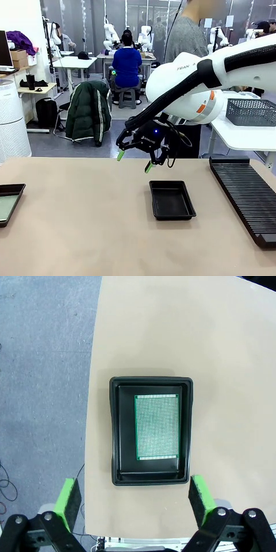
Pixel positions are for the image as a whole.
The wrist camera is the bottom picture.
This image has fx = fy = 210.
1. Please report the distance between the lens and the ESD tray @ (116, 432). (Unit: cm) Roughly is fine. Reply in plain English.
From where the picture was taken, the ESD tray @ (116, 432) is about 34 cm away.
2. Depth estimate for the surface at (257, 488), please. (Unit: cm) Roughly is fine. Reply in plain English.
The estimated depth of the surface at (257, 488) from the camera is 41 cm.
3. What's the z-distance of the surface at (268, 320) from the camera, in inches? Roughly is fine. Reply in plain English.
The range from the camera to the surface at (268, 320) is 14 in.
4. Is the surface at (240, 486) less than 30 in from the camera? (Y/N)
Y.
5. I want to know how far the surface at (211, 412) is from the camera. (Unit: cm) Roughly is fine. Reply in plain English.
In camera coordinates, the surface at (211, 412) has a depth of 38 cm.
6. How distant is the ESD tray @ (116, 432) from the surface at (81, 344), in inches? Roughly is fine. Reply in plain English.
Taking depth into account, the surface at (81, 344) and the ESD tray @ (116, 432) are 39 in apart.
